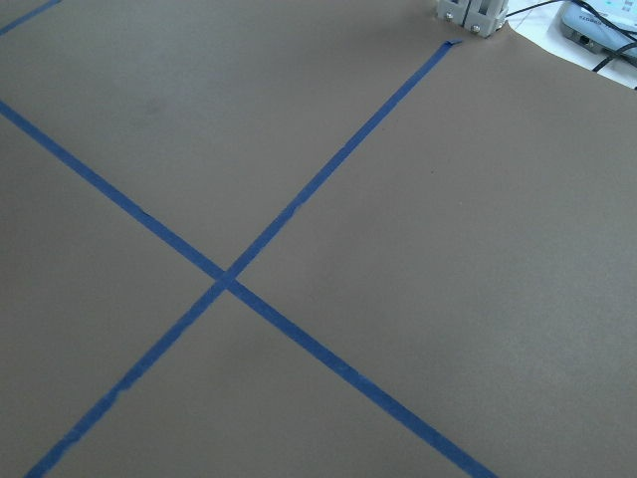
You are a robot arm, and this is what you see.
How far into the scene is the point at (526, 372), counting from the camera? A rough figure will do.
31 cm
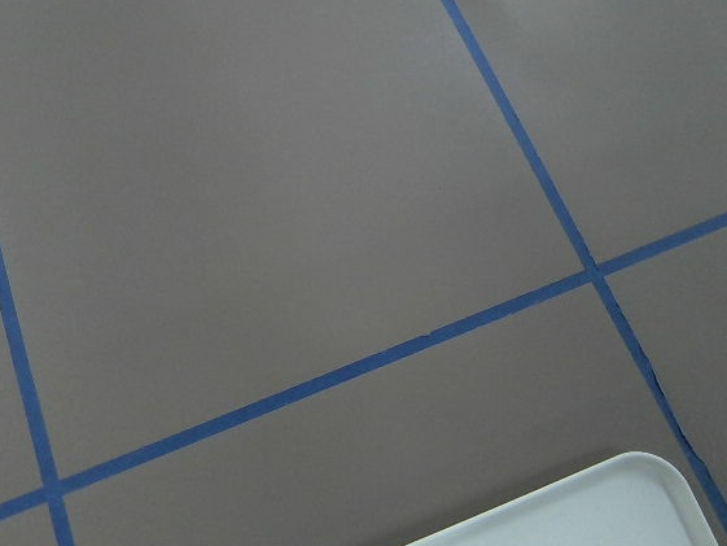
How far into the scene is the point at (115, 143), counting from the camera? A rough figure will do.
46 cm
